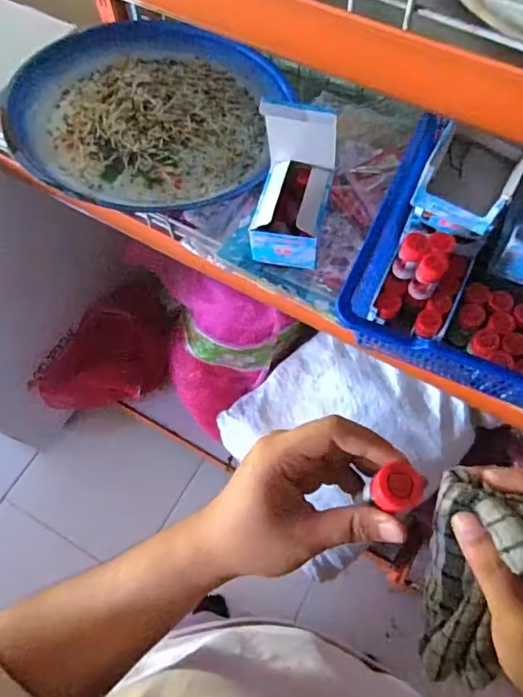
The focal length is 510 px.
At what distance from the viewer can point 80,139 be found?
682 mm

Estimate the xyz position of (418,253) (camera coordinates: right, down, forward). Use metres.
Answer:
(0.150, -0.091, 0.483)

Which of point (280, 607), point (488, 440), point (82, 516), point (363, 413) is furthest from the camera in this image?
point (82, 516)

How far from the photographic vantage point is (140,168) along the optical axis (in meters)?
0.663

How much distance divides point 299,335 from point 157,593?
2.587 feet

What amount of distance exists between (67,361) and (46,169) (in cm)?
69.8

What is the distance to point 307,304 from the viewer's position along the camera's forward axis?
572mm

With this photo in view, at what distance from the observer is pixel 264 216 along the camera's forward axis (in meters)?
0.547

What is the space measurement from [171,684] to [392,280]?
0.400 metres

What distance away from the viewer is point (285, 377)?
3.388 feet

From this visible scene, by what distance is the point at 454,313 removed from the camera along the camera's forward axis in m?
0.508

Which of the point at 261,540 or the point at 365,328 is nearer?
the point at 261,540

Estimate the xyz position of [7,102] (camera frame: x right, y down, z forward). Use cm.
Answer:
(-32.7, -31.7, 66.1)

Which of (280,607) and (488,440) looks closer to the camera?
(488,440)

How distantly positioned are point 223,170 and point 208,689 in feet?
1.927

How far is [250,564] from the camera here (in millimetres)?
288

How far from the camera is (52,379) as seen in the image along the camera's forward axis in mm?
1241

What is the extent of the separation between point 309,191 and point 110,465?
3.573ft

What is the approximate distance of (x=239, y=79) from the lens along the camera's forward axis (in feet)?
2.566

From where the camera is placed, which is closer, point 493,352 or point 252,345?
point 493,352

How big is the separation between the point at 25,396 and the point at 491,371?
3.460 ft

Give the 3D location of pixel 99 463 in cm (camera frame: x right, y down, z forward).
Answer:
(-44.1, 31.3, 138.8)

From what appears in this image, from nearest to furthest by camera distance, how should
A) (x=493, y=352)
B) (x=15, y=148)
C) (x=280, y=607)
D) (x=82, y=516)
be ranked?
(x=493, y=352), (x=15, y=148), (x=280, y=607), (x=82, y=516)
